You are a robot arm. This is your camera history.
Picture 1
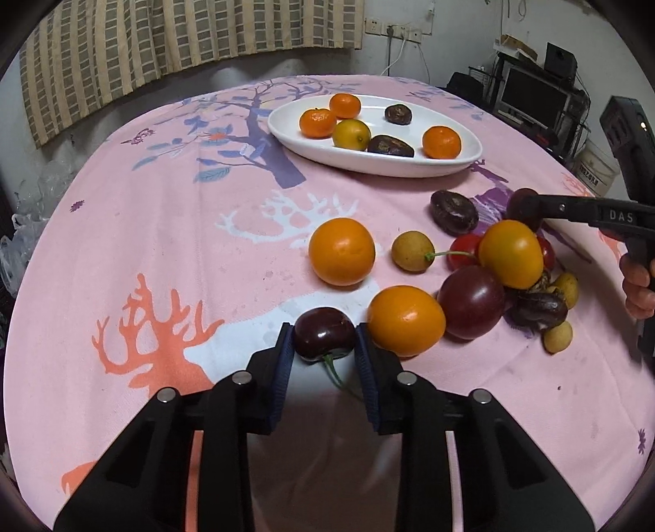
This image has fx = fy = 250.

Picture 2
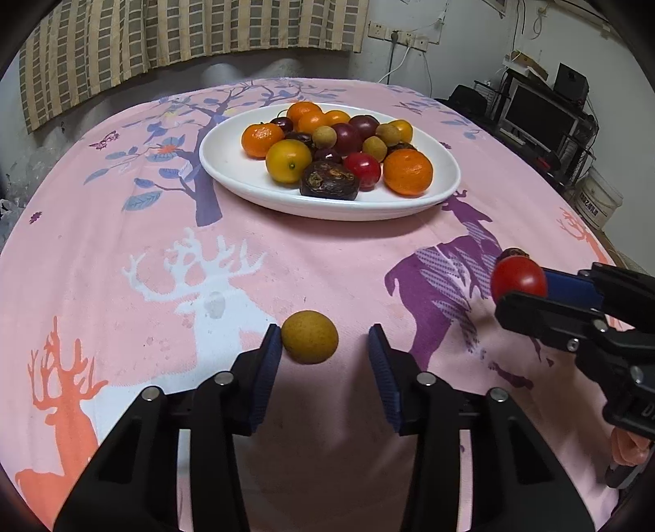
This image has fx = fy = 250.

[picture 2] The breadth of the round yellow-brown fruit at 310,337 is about 2.6 cm.
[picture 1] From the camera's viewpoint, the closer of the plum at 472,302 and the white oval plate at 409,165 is the plum.
